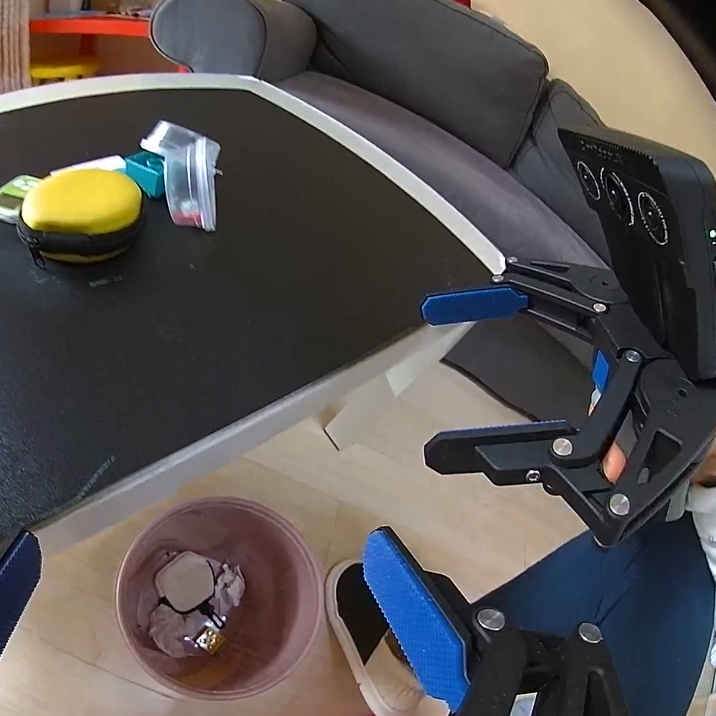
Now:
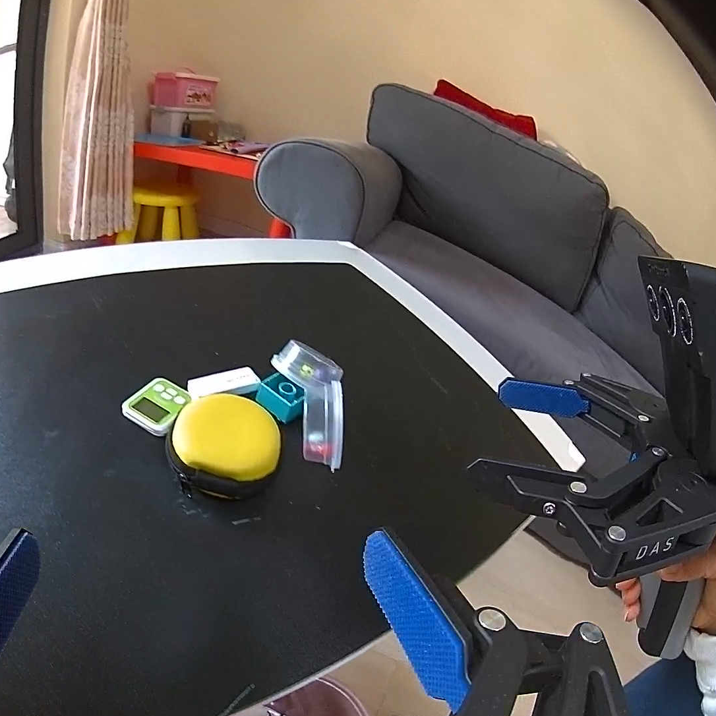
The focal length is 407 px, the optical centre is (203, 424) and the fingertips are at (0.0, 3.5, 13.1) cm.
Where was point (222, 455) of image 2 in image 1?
[71, 211]
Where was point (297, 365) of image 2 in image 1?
[167, 141]
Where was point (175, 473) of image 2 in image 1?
[26, 245]
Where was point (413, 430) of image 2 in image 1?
[307, 210]
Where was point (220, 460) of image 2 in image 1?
[69, 215]
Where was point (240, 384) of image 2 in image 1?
[105, 167]
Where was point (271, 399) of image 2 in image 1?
[137, 172]
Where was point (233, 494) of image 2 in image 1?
[87, 253]
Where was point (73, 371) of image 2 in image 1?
out of view
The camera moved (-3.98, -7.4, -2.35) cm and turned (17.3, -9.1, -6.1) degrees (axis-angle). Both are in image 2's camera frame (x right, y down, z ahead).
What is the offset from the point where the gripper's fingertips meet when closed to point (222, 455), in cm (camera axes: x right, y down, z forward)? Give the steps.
Same point in image 1: (71, 211)
Lens distortion: too large to triangulate
Depth by eye ≈ 24.3 cm
Right of the camera = (x - centre x) × depth / focal length = (222 - 203) × 24.3 / 407 = 1.1 cm
Down from the camera = (y - centre y) × depth / focal length = (455 - 424) × 24.3 / 407 = 1.9 cm
Offset = (right, down, depth) - fingertips = (1.1, 1.9, 24.3) - (0.0, 3.5, 13.1) = (1.1, -1.6, 11.2) cm
Between the fingers? no
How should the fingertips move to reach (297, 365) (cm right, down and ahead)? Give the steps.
Same point in image 1: (167, 141)
Lens distortion: too large to triangulate
Depth by eye ≈ 30.4 cm
Right of the camera ≈ 7.3 cm
Down from the camera ≈ -4.5 cm
Offset = (right, down, depth) - fingertips = (7.3, -4.5, 30.4) - (0.0, 3.5, 13.1) = (7.3, -8.0, 17.3) cm
Between the fingers? no
